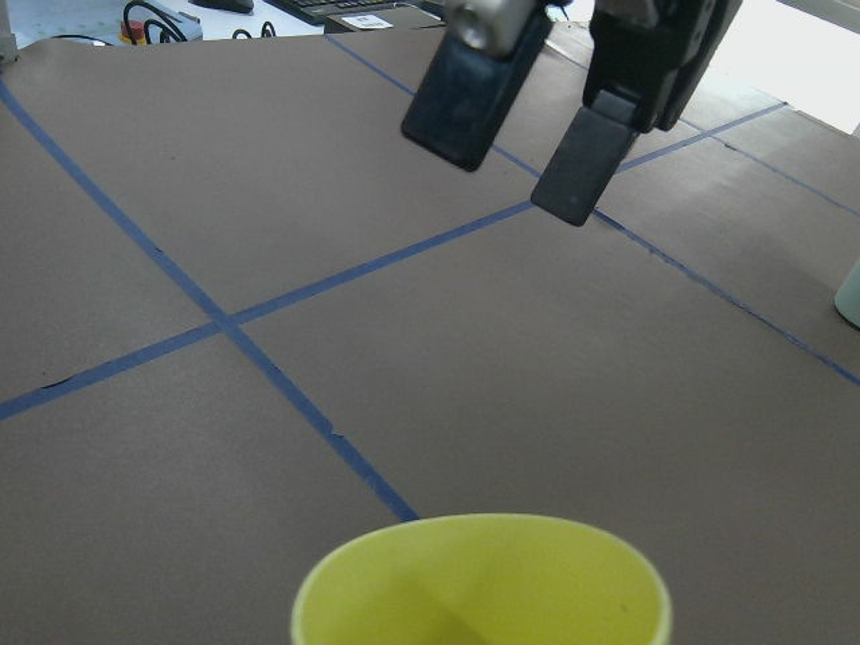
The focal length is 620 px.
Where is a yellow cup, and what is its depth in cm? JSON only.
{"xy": [458, 578], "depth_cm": 16.6}
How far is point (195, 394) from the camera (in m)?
0.34
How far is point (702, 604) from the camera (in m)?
0.33
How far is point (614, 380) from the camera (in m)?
0.44
